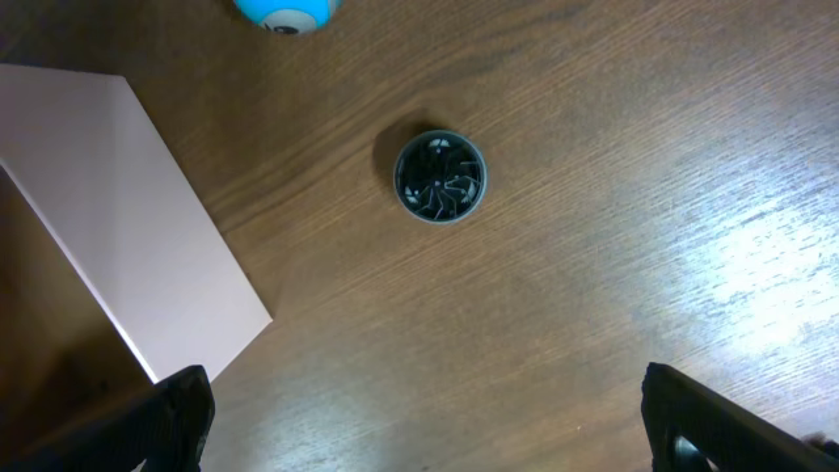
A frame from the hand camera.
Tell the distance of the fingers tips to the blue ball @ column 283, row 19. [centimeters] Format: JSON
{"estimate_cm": 18.9}
